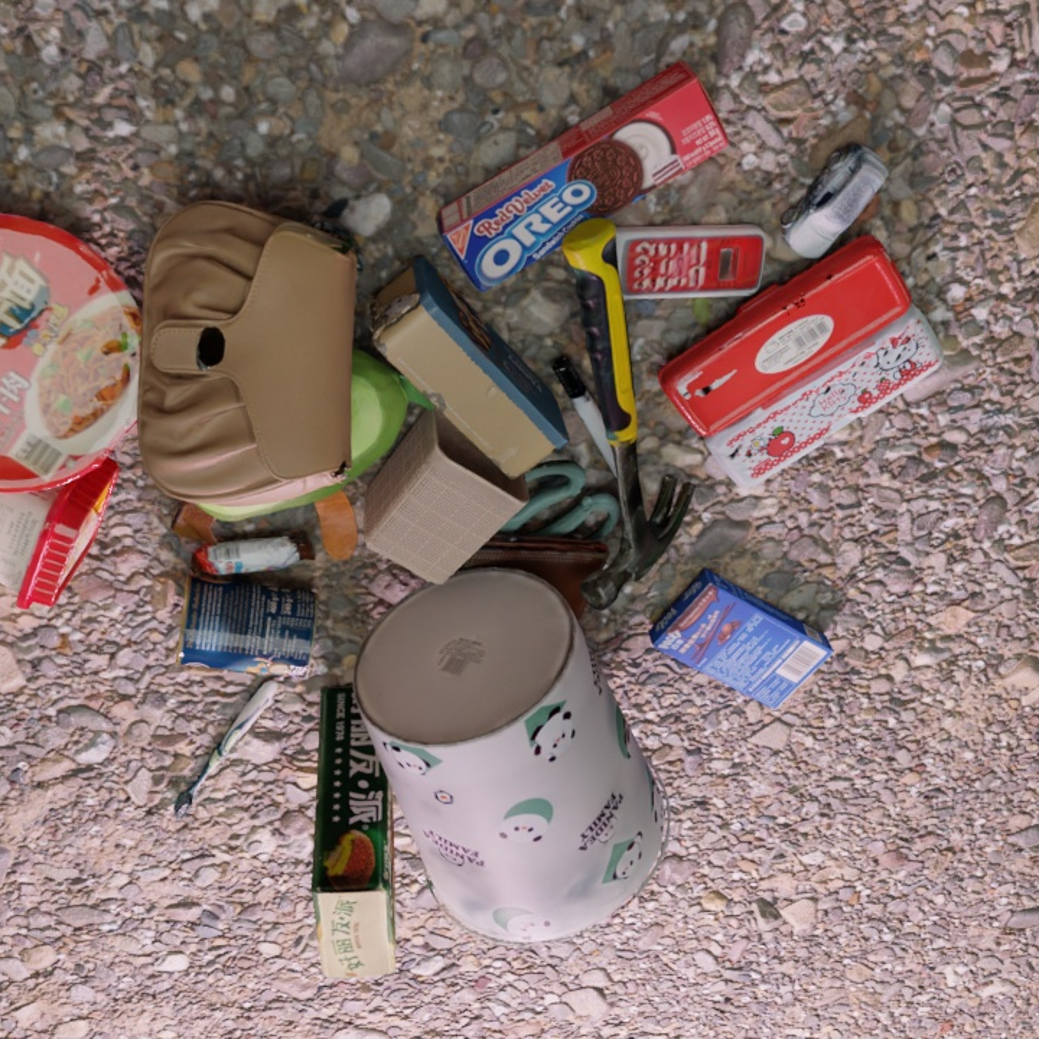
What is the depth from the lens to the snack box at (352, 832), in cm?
114.4
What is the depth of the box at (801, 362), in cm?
106.1
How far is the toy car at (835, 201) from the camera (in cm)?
98.7
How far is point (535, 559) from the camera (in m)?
1.117
